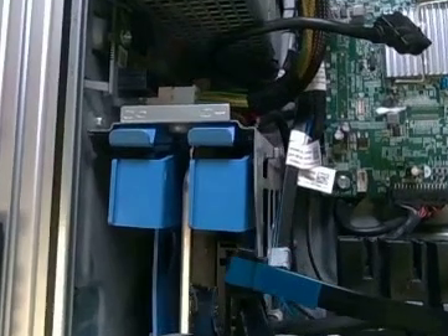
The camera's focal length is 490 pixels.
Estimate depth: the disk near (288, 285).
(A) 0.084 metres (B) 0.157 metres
B
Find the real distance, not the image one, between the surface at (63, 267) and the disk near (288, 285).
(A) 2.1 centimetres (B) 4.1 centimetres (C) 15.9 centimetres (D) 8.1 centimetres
D
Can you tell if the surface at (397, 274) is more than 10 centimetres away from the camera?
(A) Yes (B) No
A
